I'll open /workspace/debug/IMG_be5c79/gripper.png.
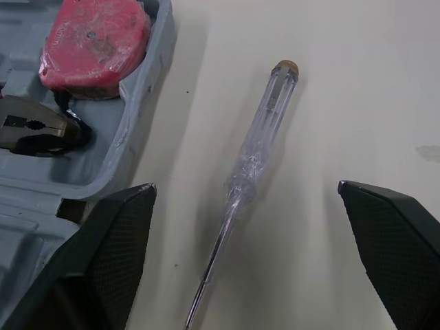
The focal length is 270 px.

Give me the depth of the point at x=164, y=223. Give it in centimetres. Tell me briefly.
Roughly 11.9 cm from the viewpoint.
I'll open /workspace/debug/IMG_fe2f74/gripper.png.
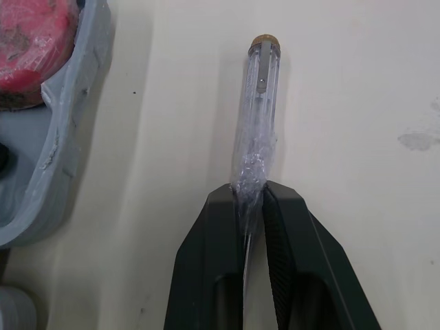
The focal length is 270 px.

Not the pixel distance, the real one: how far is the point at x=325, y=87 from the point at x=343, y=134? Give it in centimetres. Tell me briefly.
Somewhere around 2.2 cm.
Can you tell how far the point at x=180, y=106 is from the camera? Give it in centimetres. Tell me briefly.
Approximately 11.3 cm.
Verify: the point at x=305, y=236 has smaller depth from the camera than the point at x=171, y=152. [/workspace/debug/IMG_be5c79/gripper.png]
Yes
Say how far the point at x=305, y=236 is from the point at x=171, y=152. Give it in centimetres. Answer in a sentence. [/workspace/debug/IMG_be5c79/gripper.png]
My estimate is 7.2 cm.
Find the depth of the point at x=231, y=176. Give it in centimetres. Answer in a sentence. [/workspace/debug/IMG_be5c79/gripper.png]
It's 12.1 cm away.
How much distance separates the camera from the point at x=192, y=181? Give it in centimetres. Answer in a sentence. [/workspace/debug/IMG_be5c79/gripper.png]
I'd estimate 12.4 cm.
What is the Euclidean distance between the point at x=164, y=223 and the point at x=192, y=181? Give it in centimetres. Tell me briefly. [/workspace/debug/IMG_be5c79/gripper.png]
~2.2 cm
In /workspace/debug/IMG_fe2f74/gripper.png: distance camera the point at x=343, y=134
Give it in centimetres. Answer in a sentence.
The depth is 10.5 cm.
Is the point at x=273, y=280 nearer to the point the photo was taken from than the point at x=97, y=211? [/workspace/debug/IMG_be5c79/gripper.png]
No
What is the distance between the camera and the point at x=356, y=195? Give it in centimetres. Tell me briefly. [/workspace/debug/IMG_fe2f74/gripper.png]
Estimated at 9.6 cm.
